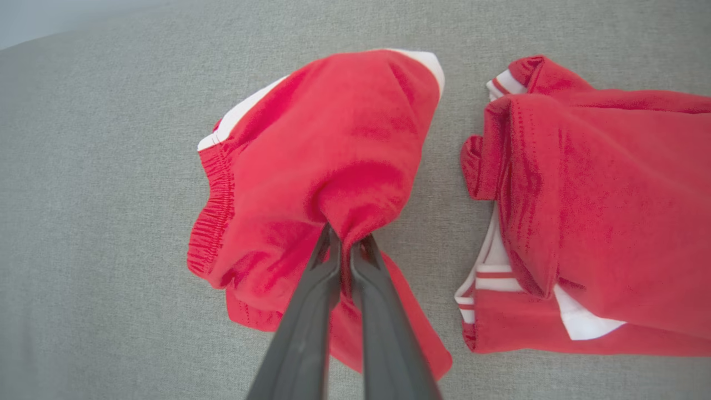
* **point-to-point distance the spot at pixel <437, 233>–the spot at pixel <120, 109> (millimeters):** 291
* **deeper object, the spot at pixel <120, 109> vs the spot at pixel <437, 233>:** spot at pixel <120, 109>
* **the spot at pixel <421, 26> z distance from camera (millimeters):** 206
